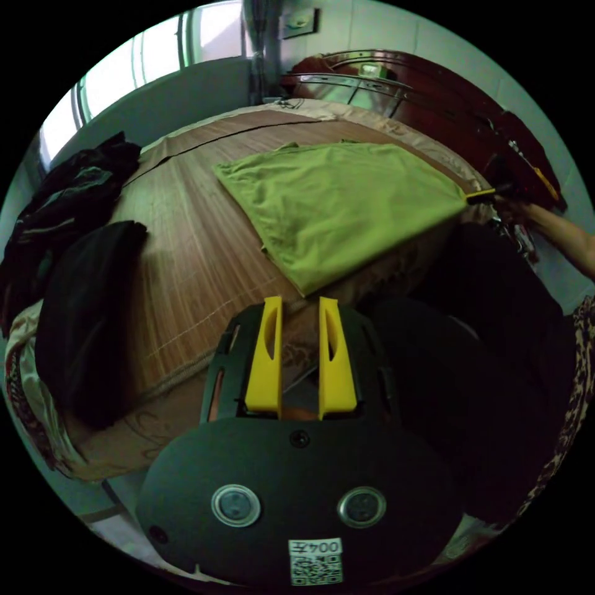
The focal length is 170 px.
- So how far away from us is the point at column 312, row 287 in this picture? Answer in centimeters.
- Somewhere near 21 cm.
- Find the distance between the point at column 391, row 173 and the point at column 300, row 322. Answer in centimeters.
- About 49 cm, straight-line.
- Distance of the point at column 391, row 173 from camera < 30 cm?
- no
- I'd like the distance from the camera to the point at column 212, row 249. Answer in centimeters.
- About 26 cm.
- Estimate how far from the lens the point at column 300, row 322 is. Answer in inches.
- The depth is 8 in.
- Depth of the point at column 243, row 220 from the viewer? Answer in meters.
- The point at column 243, row 220 sits about 0.29 m away.
